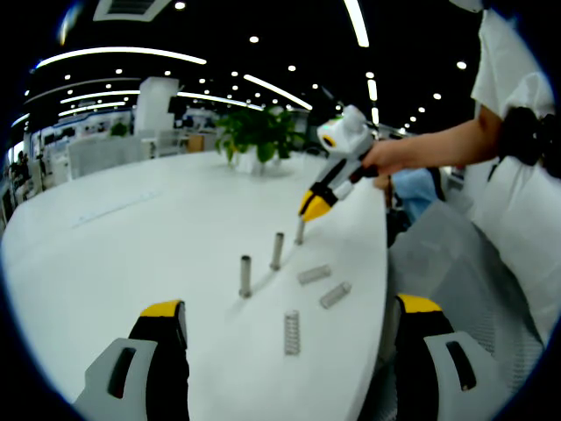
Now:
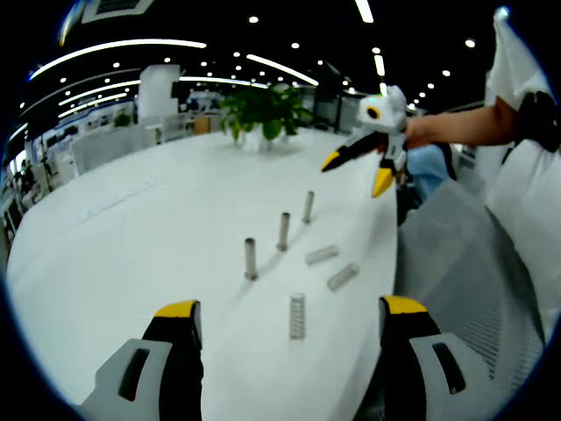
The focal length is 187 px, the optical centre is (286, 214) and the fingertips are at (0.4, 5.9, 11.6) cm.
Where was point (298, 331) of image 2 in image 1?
[292, 347]
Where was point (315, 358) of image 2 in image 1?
[310, 373]
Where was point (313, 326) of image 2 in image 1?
[307, 343]
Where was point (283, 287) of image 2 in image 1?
[277, 304]
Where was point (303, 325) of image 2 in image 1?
[298, 341]
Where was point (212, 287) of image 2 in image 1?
[207, 299]
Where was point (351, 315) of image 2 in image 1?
[344, 331]
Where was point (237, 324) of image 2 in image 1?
[231, 339]
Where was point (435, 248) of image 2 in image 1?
[424, 267]
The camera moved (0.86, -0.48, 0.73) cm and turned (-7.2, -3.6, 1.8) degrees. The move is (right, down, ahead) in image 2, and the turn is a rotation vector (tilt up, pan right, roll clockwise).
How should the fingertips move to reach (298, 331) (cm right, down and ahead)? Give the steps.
In image 1: (292, 347)
Lens distortion: too large to triangulate
Depth by eye ≈ 16.3 cm
Right of the camera ≈ 1.1 cm
Down from the camera ≈ 11.9 cm
Offset = (right, down, depth) - fingertips = (1.1, 11.9, 16.3) - (0.4, 5.9, 11.6) = (0.7, 6.0, 4.7) cm
Between the fingers? no
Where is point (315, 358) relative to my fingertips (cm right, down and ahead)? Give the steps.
In image 1: (310, 373)
Lens distortion: too large to triangulate
Depth by eye ≈ 13.8 cm
Right of the camera ≈ 2.7 cm
Down from the camera ≈ 13.7 cm
Offset = (right, down, depth) - fingertips = (2.7, 13.7, 13.8) - (0.4, 5.9, 11.6) = (2.3, 7.8, 2.2) cm
Between the fingers? no
